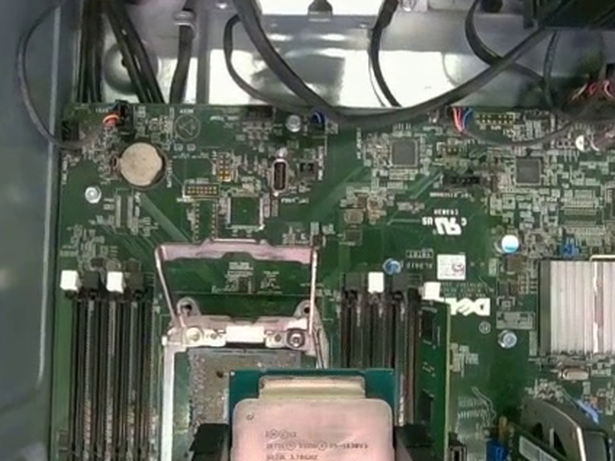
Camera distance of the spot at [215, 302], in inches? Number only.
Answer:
10.5
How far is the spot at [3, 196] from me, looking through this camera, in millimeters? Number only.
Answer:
218
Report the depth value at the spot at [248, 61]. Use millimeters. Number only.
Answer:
285
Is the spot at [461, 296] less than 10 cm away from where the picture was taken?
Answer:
nope
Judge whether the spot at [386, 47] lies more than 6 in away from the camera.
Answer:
yep
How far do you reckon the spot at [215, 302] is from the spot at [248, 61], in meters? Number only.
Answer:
0.120
